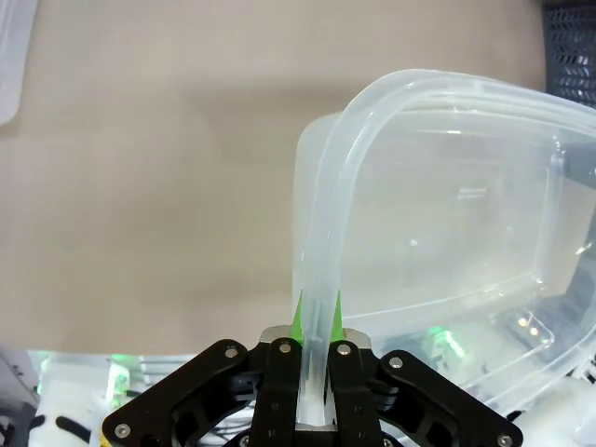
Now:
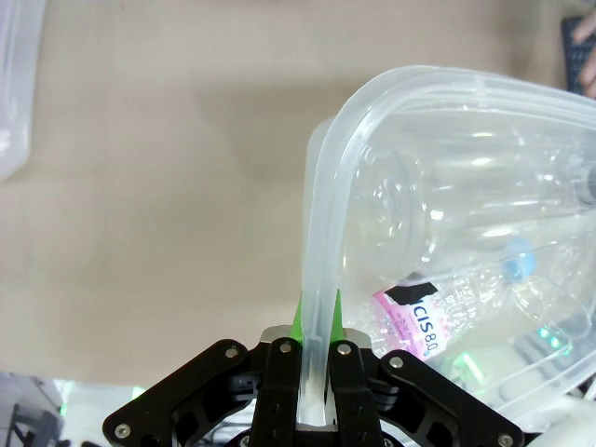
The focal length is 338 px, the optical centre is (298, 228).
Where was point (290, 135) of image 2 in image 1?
[271, 95]
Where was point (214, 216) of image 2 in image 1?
[195, 173]
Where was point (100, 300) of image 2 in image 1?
[78, 261]
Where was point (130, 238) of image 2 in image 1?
[112, 195]
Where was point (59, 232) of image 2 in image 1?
[41, 190]
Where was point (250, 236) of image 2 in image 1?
[230, 193]
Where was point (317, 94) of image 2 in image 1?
[298, 58]
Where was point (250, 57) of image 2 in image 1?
[235, 21]
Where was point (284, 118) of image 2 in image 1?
[266, 79]
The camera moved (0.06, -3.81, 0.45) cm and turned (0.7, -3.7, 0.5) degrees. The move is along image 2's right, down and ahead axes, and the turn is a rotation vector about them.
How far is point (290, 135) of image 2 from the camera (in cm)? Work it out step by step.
Same point in image 1: (271, 95)
Lens distortion: too large to triangulate
Depth: about 31.3 cm
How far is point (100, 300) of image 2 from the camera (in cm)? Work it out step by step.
Same point in image 1: (78, 261)
Lens distortion: too large to triangulate
Depth: about 32.7 cm
